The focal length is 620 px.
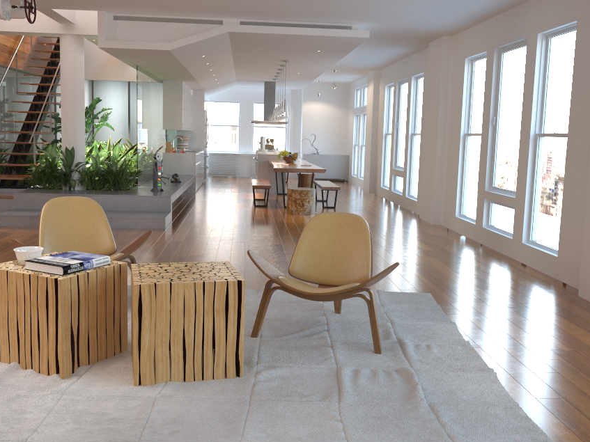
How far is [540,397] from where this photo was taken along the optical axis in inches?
121

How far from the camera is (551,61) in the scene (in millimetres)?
6108

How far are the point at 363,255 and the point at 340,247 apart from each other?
179 millimetres

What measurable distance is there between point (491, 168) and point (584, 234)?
249cm

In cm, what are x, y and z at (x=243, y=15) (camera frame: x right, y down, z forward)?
(-64, -255, 762)

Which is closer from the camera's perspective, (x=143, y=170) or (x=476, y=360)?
(x=476, y=360)

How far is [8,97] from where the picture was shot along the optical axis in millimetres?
10733

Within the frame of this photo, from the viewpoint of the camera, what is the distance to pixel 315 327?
157 inches

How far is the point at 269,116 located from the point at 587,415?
42.2 feet

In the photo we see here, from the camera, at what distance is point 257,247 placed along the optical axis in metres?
6.89

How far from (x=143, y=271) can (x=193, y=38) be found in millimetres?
5160

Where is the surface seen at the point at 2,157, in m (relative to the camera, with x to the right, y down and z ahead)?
(-5.00, -1.08, 10.55)

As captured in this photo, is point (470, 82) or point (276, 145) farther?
point (276, 145)

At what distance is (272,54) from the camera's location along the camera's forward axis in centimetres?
989

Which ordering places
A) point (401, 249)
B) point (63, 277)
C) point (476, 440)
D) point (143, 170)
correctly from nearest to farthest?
1. point (476, 440)
2. point (63, 277)
3. point (401, 249)
4. point (143, 170)

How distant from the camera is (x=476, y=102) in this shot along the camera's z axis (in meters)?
8.07

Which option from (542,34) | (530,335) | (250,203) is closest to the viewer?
(530,335)

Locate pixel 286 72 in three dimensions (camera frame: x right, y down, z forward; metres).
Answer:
(-0.17, -3.07, 12.74)

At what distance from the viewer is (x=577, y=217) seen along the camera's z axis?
5.38 meters

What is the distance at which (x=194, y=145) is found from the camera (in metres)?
15.1

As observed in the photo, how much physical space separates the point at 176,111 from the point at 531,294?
9079 mm

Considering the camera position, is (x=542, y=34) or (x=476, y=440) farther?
(x=542, y=34)

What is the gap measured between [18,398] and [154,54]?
6.19 meters
